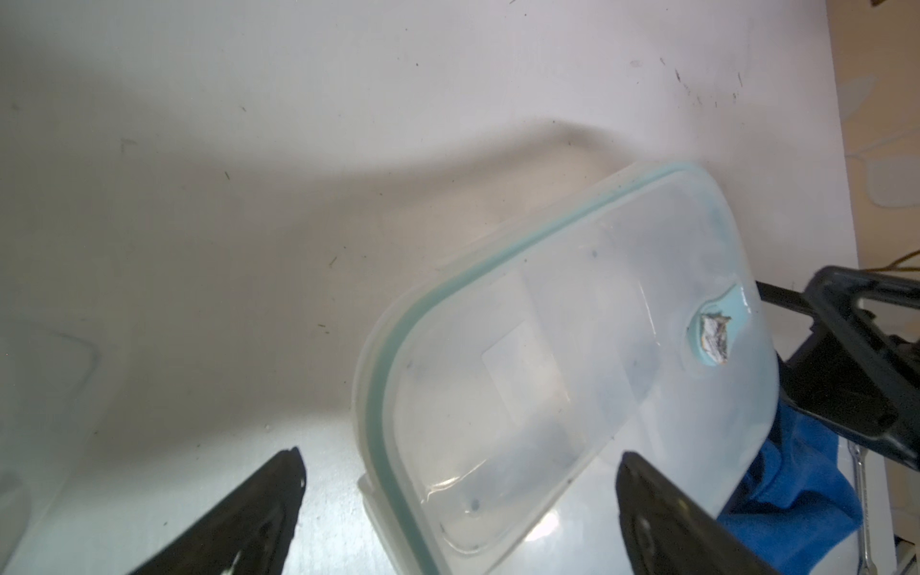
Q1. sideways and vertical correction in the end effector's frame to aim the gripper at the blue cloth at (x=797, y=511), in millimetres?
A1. Right 250 millimetres, down 158 millimetres.

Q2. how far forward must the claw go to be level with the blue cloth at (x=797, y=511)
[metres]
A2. 0.078 metres.

